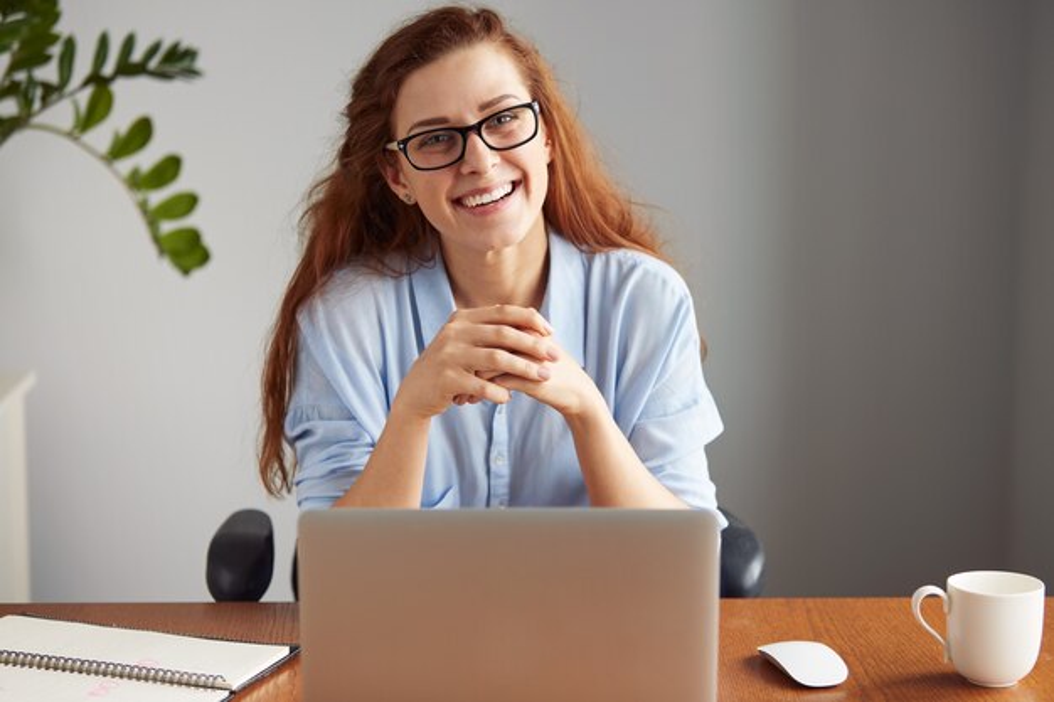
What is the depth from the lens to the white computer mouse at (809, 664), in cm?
133.4
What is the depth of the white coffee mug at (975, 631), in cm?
130.0
